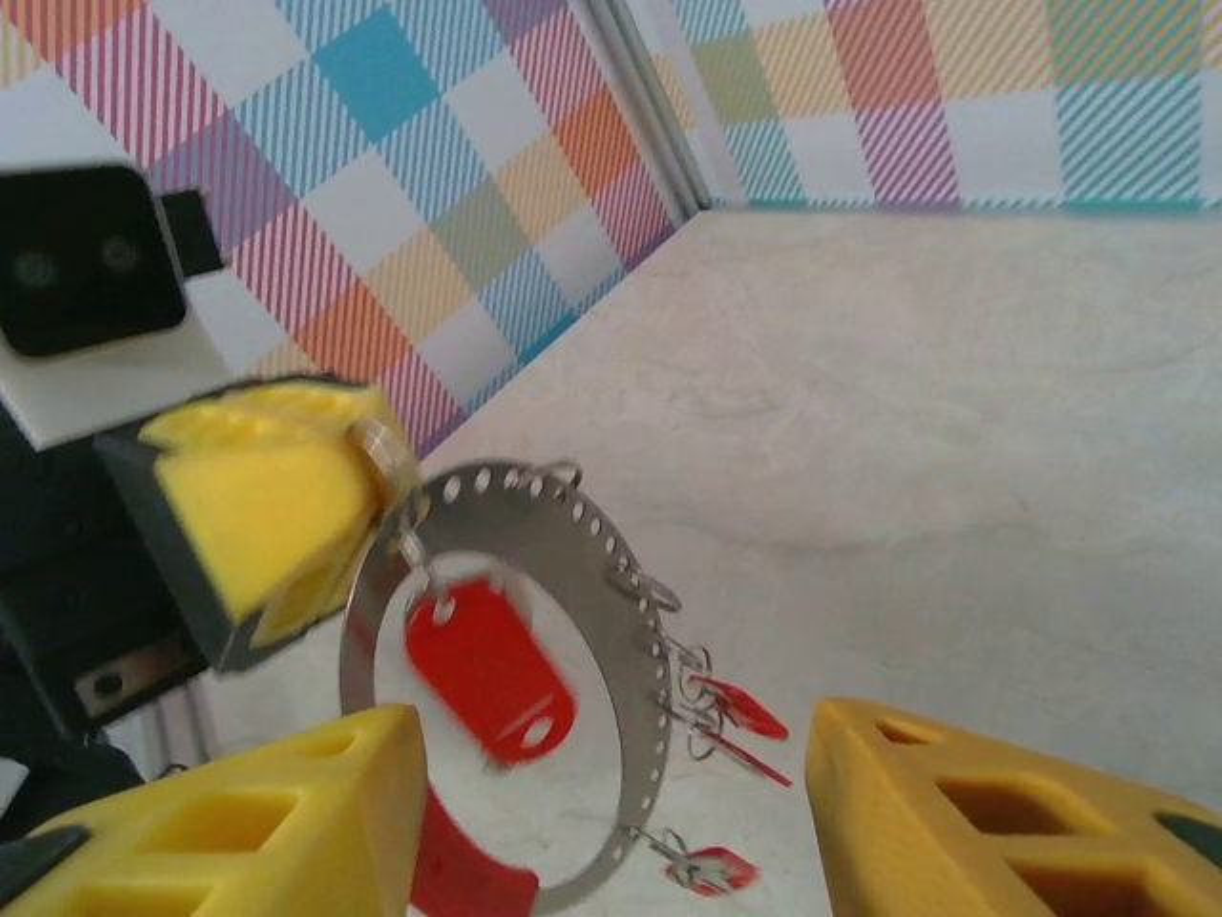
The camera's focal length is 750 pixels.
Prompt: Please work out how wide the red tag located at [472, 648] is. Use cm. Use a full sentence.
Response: In reality, the red tag located at [472, 648] is 2.0 cm wide.

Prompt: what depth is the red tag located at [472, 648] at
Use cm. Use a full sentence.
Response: The red tag located at [472, 648] sits 14.4 cm from the camera.

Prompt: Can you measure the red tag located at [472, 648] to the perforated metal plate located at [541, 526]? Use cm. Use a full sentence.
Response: Taking depth into account, the red tag located at [472, 648] and the perforated metal plate located at [541, 526] are 3.2 cm apart.

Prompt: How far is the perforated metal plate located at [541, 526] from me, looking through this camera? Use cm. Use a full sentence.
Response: Relative to the camera, the perforated metal plate located at [541, 526] sits at a depth of 16.5 cm.

